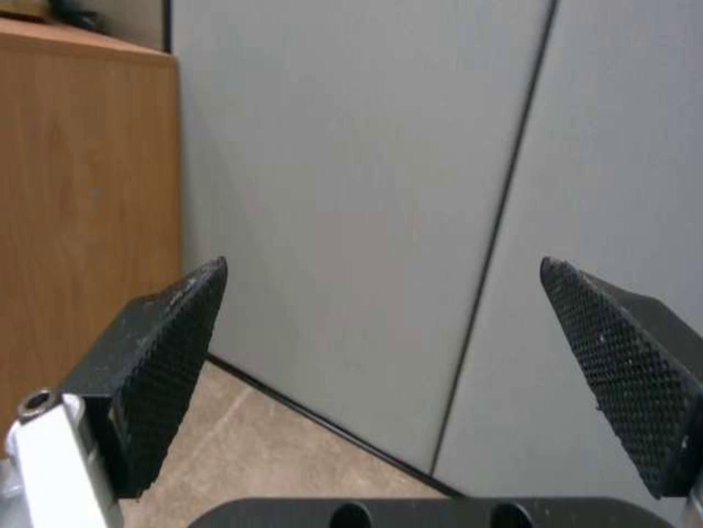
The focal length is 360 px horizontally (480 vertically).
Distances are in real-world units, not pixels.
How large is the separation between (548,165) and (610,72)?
3.21 inches

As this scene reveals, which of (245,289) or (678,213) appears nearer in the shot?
(678,213)

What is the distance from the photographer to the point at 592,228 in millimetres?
385

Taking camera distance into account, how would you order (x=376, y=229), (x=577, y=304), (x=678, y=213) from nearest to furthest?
(x=577, y=304) → (x=678, y=213) → (x=376, y=229)

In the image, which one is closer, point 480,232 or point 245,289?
point 480,232

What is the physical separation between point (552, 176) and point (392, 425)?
355 mm

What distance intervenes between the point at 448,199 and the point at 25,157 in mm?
479

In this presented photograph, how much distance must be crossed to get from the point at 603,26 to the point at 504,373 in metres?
0.312

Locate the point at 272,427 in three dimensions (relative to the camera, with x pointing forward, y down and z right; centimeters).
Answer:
(62.3, 21.8, -14.2)

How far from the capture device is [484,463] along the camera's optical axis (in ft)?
1.711

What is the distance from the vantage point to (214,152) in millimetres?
541

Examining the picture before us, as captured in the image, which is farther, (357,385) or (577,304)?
(357,385)

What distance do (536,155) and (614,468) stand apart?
0.327 meters

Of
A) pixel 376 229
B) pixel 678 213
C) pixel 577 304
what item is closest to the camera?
pixel 577 304

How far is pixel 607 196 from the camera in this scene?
0.371m

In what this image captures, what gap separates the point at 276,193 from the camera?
0.521 m

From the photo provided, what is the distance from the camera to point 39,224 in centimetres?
42.0

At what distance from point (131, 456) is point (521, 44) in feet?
1.362

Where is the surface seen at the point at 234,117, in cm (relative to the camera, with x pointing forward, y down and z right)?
(51.1, -15.5, -17.1)

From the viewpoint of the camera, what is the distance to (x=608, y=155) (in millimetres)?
361

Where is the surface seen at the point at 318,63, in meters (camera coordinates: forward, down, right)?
(0.444, -0.185, -0.044)

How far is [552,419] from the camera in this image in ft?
1.524

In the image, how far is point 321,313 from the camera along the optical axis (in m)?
0.552
